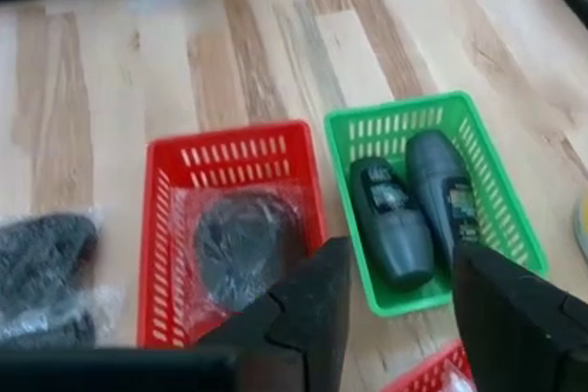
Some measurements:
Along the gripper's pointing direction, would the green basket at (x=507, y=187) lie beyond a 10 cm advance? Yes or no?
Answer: yes
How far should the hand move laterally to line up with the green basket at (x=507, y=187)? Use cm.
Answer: 9.0 cm to the right
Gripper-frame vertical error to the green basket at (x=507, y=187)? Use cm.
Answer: 6.2 cm down
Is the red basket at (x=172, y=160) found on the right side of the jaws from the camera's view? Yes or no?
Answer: no
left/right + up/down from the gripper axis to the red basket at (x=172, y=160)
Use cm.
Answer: 14.4 cm to the left, then 5.1 cm down
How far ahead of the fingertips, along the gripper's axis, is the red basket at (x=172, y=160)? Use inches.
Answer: 8.6 in
